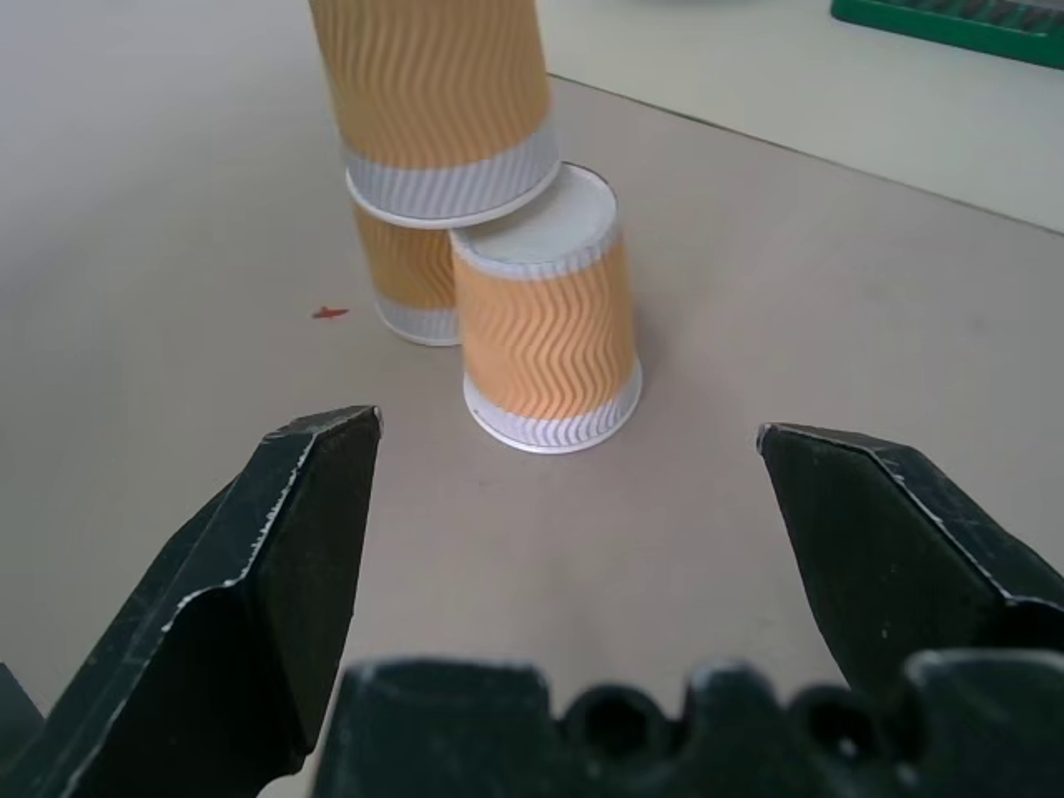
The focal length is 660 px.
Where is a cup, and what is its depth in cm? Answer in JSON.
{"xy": [541, 273], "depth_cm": 19.9}
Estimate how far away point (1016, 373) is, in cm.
25.3
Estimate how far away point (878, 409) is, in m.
0.248
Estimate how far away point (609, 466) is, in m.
0.246
